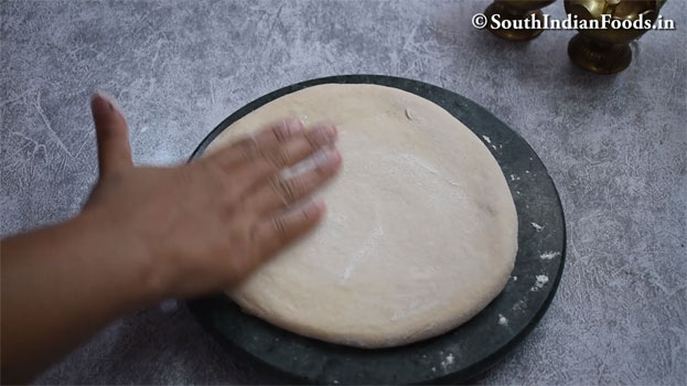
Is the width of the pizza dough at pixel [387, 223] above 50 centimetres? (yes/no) No.
